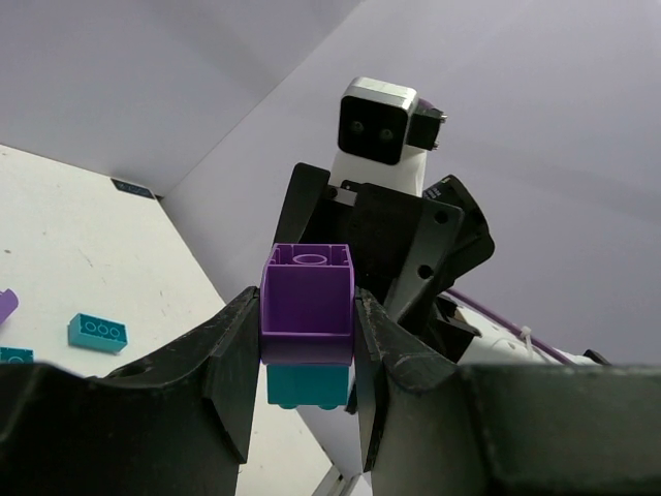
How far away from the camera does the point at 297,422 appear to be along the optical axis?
754 millimetres

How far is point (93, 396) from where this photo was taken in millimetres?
43

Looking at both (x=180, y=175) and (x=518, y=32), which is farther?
(x=180, y=175)

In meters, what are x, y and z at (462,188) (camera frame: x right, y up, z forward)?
(0.103, 0.047, 0.300)

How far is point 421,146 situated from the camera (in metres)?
0.236

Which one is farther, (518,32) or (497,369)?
(518,32)

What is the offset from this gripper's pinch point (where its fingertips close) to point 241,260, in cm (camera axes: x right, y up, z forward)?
(-17.6, -0.3, 75.3)

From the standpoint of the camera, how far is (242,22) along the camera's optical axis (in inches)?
28.09

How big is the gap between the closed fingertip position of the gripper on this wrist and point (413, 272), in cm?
7.8

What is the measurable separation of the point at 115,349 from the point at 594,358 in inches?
21.99

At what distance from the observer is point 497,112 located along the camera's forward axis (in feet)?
2.426

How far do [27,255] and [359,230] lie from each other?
0.487 meters

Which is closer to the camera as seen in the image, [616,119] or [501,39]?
[616,119]

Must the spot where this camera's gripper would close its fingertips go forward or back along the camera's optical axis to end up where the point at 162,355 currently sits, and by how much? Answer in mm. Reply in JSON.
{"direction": "back", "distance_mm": 65}

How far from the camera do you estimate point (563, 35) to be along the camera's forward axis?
2.327ft

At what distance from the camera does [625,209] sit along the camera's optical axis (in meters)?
0.655

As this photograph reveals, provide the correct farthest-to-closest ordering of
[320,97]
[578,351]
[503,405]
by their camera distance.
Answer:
[320,97]
[578,351]
[503,405]

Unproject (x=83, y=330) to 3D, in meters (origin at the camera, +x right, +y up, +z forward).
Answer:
(-0.289, -0.094, 0.484)

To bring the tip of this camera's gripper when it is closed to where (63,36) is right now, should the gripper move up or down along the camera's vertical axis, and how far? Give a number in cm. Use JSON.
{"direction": "up", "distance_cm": 31.2}

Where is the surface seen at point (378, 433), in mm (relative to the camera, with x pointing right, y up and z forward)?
(10, -34, 75)

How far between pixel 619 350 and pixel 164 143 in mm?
918

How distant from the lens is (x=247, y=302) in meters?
0.125

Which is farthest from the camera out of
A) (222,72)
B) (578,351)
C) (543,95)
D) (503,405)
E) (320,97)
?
(320,97)

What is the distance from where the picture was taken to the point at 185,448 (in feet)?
0.213

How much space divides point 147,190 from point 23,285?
1.519 ft

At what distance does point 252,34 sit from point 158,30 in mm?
184

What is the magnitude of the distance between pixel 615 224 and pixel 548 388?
78.0cm
